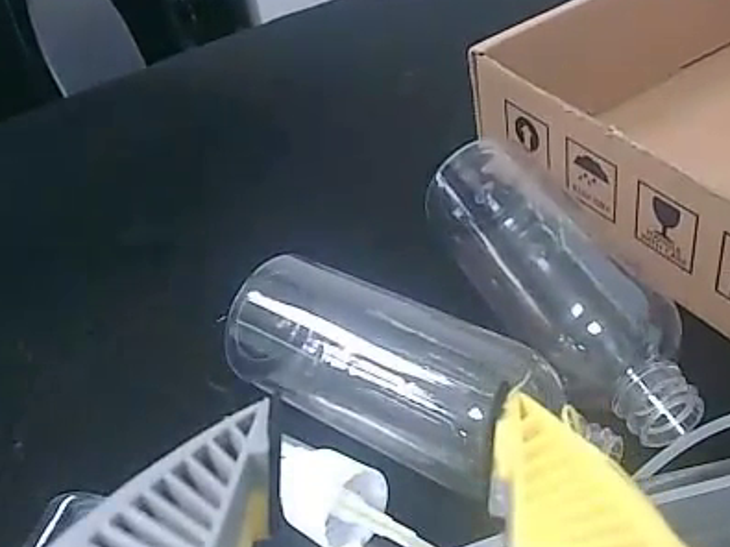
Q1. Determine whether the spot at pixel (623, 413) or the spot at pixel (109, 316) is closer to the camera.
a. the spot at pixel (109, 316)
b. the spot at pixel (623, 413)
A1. b

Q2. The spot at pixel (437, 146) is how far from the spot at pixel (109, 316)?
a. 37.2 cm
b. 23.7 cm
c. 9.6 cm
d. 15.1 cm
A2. d

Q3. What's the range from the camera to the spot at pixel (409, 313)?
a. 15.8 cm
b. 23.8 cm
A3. b

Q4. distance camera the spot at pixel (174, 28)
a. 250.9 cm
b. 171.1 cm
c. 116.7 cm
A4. b

